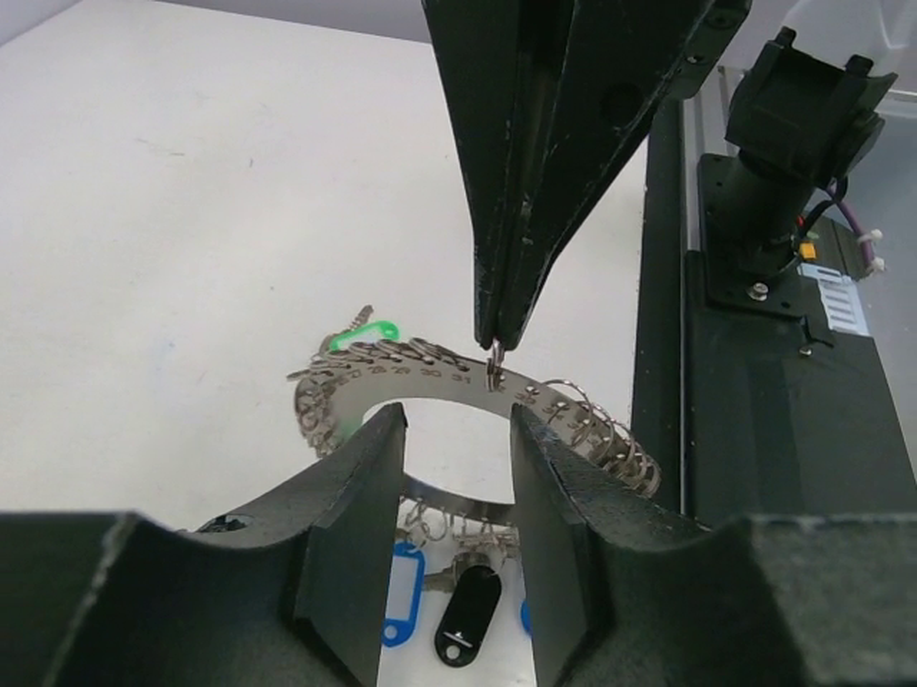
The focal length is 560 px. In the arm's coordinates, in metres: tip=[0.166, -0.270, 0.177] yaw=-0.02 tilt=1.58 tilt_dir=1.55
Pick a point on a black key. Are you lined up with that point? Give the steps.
Black key: pixel (466, 630)
Where the gripper would land, going straight down: (442, 602)
Offset right in the picture ≈ 0.011 m
Offset up in the picture ≈ -0.014 m
Picture right, in the arm's axes = (cos(yaw), sin(yaw)) = (cos(-0.02), sin(-0.02)) = (1.000, -0.020)
Picture up, in the arm's axes = (-sin(yaw), cos(yaw)) = (0.020, 1.000)
Move = offset right × picture right + offset up × picture up = 0.011 × (1.000, -0.020) + (-0.014) × (0.020, 1.000) = (0.011, -0.014) m
Target = tip + move = (0.166, -0.270) + (0.011, -0.014) = (0.177, -0.284) m
Distance to move = √(0.011² + (-0.014)²) = 0.018 m
Lined up (within 0.02 m)? 0.018 < 0.02, so yes
